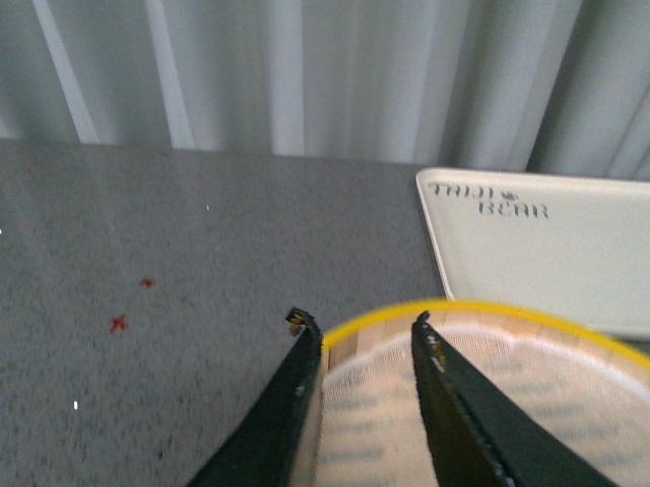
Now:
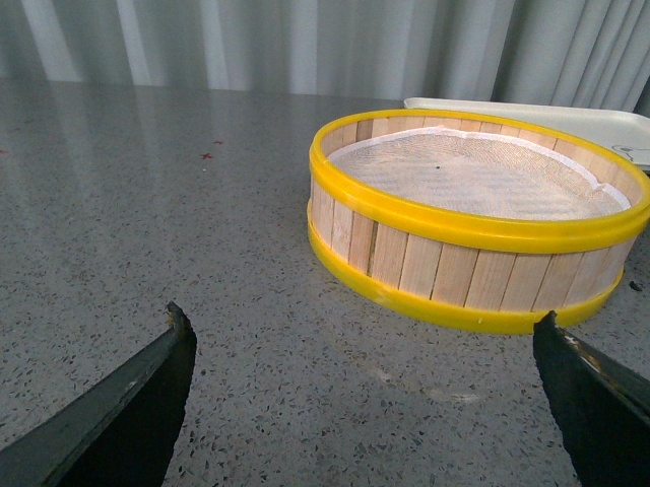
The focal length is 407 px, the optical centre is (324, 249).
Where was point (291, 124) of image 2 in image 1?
[261, 226]
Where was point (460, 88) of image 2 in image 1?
[490, 151]
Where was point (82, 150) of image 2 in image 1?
out of view
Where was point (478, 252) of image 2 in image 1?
out of view
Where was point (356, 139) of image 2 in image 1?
hidden
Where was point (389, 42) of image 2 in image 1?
[397, 93]
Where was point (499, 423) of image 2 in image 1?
out of view
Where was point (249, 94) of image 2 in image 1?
[219, 158]
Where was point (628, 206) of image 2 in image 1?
out of view
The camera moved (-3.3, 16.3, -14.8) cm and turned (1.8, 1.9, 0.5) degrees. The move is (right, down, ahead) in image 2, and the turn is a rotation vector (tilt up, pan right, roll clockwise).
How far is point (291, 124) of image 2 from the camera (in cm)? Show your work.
Match in image 1: (261, 226)
Lens distortion: small
Without the rotation = (261, 226) rotated by (-1.8, -1.9, -0.5) degrees = (247, 239)
Parallax in y = 239 - 124 = 115 px
Pixels from centre = 239 - 249 = -10 px
Depth = (focal length × move down - pixels from centre × move ahead) / parallax = (407 × 16.3 - (-10) × (-14.8)) / 115 = (6634.1 - 148) / 115 = 6486.1 / 115 = 56.4 cm
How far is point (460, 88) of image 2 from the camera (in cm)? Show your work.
Match in image 1: (490, 151)
Lens distortion: small
Without the rotation = (490, 151) rotated by (-1.8, -1.9, -0.5) degrees = (473, 164)
Parallax in y = 164 - 88 = 76 px
Pixels from centre = 164 - 249 = -85 px
Depth = (focal length × move down - pixels from centre × move ahead) / parallax = (407 × 16.3 - (-85) × (-14.8)) / 76 = (6634.1 - 1258) / 76 = 5376.1 / 76 = 70.7 cm
